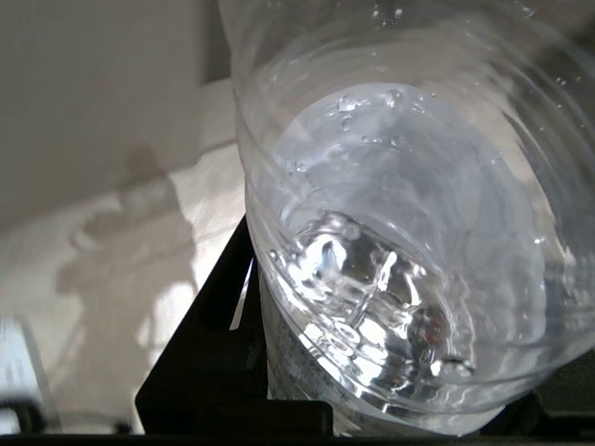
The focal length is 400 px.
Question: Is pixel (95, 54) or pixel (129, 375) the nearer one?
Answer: Pixel (95, 54).

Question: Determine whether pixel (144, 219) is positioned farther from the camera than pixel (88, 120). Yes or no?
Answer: Yes.

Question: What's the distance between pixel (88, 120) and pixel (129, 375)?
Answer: 47.2cm.

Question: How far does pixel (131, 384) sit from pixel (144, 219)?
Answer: 27.8cm.

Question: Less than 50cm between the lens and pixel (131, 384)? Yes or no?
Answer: No.

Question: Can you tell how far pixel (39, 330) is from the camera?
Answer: 67.7cm.

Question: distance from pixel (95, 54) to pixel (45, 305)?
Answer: 52.2cm.

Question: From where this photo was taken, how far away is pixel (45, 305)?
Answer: 68.5cm.

